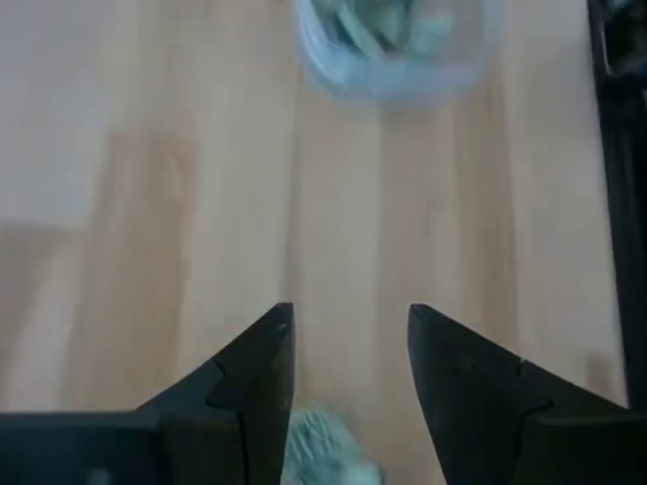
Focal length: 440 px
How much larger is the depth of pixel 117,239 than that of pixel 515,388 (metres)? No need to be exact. Approximately 0.13 metres
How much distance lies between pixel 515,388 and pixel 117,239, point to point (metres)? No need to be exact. Approximately 0.18 metres
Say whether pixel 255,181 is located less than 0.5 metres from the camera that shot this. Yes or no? Yes
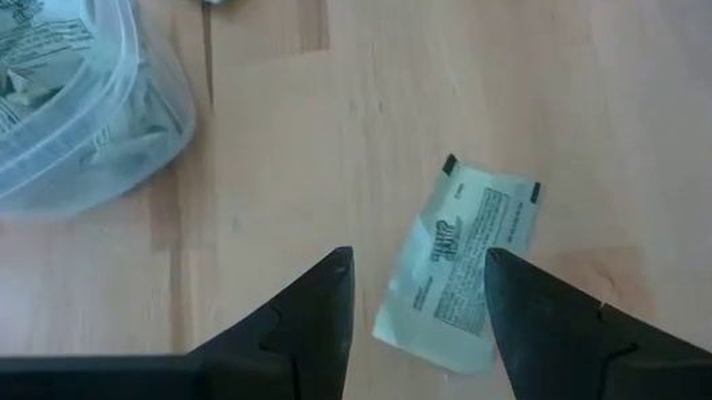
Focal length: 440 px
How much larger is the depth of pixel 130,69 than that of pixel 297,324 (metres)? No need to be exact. Approximately 0.04 metres
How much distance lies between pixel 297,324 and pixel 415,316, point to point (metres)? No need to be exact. Approximately 0.07 metres
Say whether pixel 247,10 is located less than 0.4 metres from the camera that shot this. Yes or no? Yes
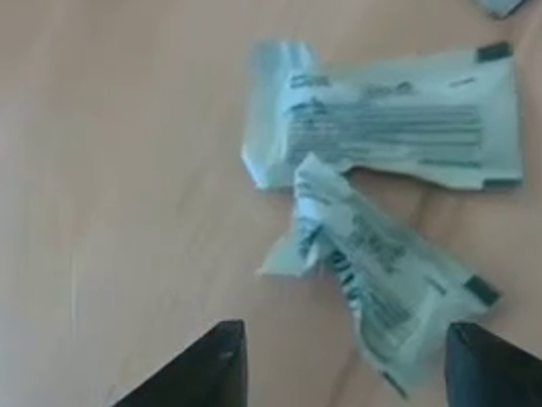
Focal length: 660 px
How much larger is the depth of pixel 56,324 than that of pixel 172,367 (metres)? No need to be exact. Approximately 0.08 metres
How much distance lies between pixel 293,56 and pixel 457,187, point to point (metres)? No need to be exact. Approximately 0.05 metres
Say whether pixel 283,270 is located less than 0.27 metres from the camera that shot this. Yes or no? Yes
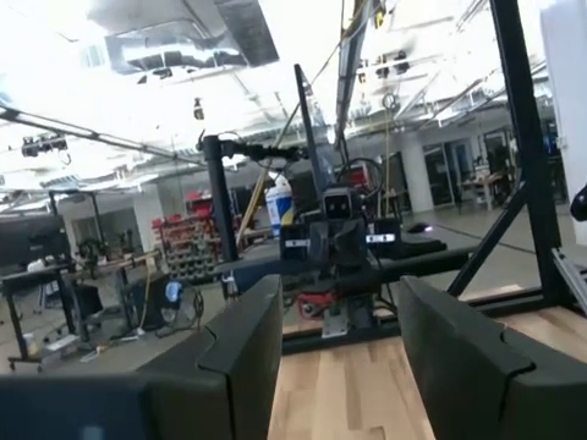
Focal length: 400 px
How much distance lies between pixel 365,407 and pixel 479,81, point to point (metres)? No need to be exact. Approximately 4.93 metres
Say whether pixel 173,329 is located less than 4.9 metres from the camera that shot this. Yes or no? Yes
